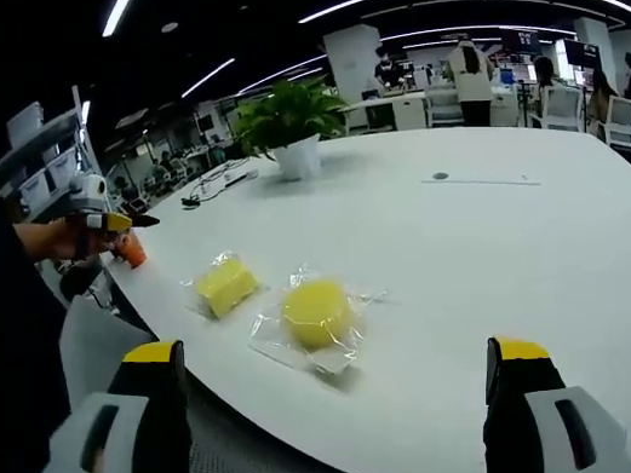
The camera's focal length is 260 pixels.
Which is nearer in depth, point (221, 97) or point (447, 269)?
=> Point (447, 269)
Which lies at the greater depth: point (336, 242) or point (150, 367)?
=> Point (336, 242)
How far back from the lens is point (148, 151)? Give it in metres.
=> Approximately 5.077 m
Next: point (339, 192) or point (173, 116), which is closer to the camera?
=> Point (339, 192)
Kindly provide the distance between point (339, 192) and point (148, 151). Give it in metres.
=> Approximately 6.408 m
